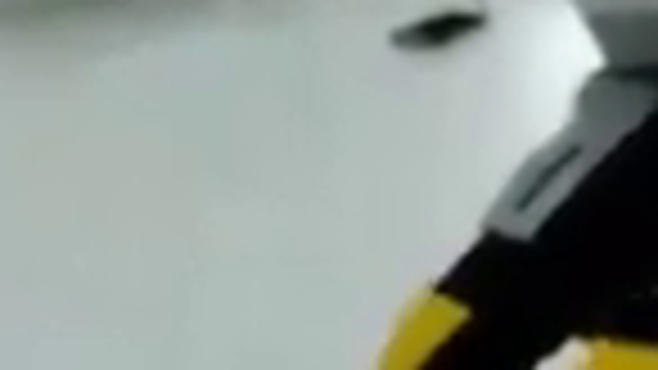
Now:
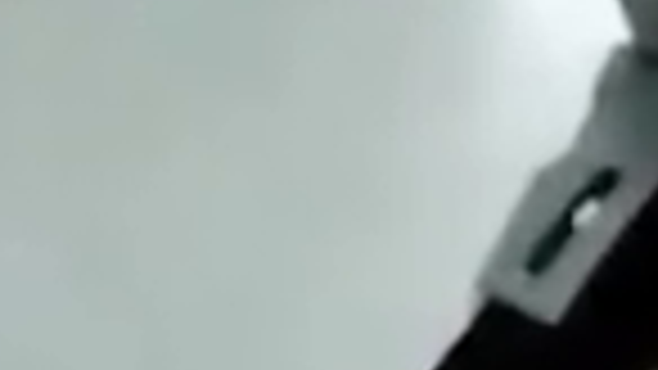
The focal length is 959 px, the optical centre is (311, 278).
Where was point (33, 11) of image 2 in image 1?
[92, 107]
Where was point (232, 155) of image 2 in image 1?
[267, 233]
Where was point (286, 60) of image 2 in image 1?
[311, 153]
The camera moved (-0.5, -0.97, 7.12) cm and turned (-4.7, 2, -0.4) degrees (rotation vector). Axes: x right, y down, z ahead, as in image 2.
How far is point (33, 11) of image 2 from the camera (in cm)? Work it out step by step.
Same point in image 1: (92, 107)
Lens distortion: too large to triangulate
Estimated depth: about 46.1 cm
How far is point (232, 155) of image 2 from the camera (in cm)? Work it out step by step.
Same point in image 1: (267, 233)
Lens distortion: small
Corrected for the turn = (267, 233) rotated by (4.7, -2, 0.4) degrees = (234, 153)
Disparity in x = 234 - 232 = 2 px, too small to triangulate
Estimated depth: about 31.9 cm
